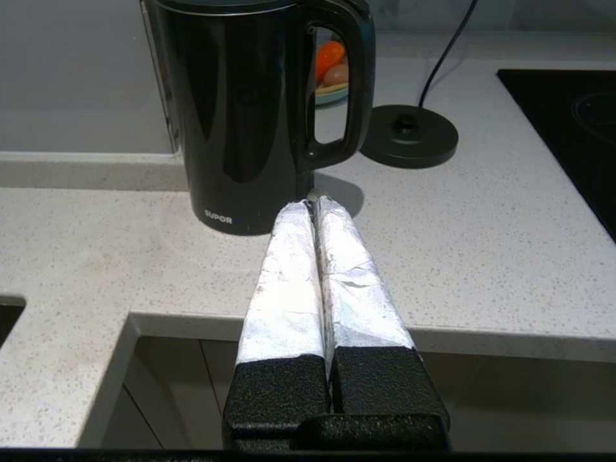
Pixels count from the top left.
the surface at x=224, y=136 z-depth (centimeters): 36.2
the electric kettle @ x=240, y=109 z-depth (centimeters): 34.4
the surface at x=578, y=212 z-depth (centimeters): 48.9
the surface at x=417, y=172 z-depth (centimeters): 53.4
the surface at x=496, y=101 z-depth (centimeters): 66.6
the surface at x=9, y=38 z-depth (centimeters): 37.5
